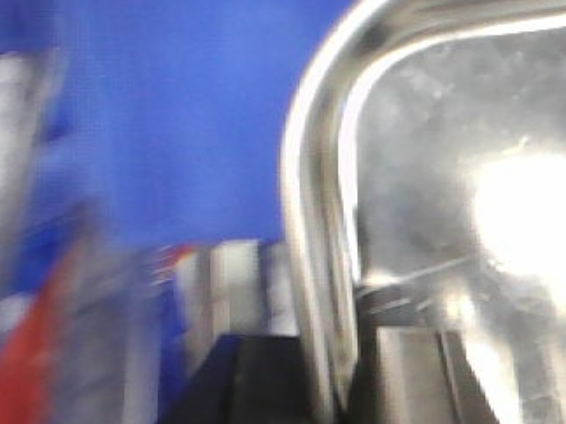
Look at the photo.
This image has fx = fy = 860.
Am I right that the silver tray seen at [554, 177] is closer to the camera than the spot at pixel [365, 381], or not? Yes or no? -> No.
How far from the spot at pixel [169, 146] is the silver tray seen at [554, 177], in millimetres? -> 253 millimetres.
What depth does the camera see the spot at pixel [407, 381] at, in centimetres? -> 10.1 centimetres.
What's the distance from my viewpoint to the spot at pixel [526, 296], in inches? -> 5.8 inches.
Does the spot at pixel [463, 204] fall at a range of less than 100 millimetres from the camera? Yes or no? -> No.
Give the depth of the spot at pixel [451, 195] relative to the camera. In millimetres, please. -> 143 millimetres.
